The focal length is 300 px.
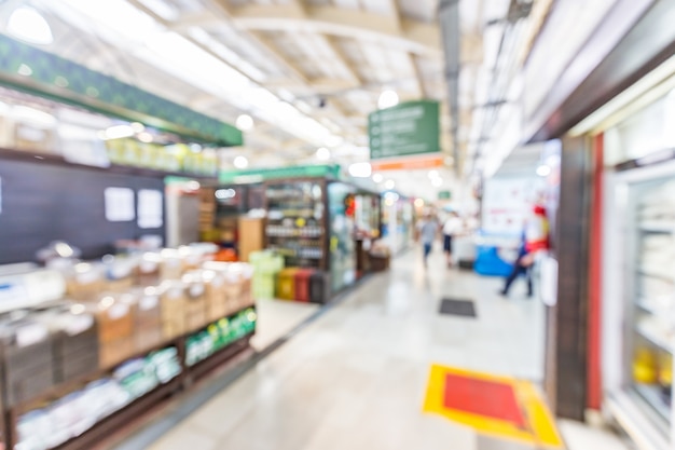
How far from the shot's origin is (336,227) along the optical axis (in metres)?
6.23

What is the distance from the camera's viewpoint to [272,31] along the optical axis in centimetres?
487

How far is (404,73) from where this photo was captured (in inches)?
235

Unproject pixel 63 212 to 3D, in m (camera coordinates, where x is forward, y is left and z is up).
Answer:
(2.39, 2.21, 0.10)

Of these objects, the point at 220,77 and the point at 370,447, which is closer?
the point at 370,447

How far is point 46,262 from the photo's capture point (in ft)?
7.34

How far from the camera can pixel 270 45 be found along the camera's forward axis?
16.4 feet

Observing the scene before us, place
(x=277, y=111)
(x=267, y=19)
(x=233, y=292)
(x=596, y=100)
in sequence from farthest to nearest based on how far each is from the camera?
(x=277, y=111)
(x=267, y=19)
(x=233, y=292)
(x=596, y=100)

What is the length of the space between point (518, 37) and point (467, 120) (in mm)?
6137

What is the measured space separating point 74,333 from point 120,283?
548mm

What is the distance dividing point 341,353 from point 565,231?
2628 mm

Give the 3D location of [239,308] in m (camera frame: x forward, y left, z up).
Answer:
(3.31, 1.09, -0.93)

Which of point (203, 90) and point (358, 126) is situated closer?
point (203, 90)

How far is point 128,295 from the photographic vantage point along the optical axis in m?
2.27

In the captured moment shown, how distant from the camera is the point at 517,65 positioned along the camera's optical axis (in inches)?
162

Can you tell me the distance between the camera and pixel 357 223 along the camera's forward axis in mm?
8750

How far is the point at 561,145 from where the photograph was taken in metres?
2.31

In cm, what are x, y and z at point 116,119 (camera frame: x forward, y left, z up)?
(237, 176, 84)

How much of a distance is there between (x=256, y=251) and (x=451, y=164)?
1283 cm

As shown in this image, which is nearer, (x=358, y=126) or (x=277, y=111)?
(x=277, y=111)

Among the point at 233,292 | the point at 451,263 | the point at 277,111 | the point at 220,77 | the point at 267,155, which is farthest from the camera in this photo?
the point at 267,155

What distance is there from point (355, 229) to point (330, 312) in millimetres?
3107

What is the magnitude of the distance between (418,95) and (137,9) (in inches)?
209
